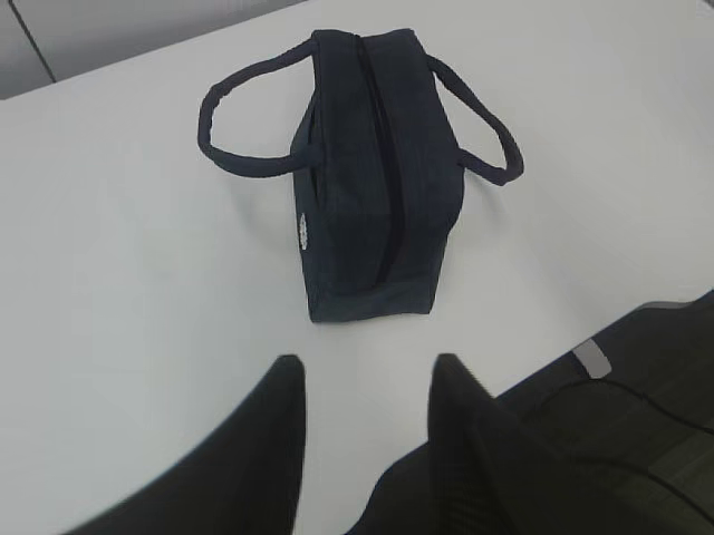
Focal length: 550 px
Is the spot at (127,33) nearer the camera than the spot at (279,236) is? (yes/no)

No

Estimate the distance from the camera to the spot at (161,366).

48.5 cm

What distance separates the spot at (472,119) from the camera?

64.0 cm

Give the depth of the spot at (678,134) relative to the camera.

65.3 cm

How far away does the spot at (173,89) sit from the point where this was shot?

62.7 cm

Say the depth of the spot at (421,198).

39.4 cm

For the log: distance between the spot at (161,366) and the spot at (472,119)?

42.7 cm

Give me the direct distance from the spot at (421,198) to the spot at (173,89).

37.4 cm

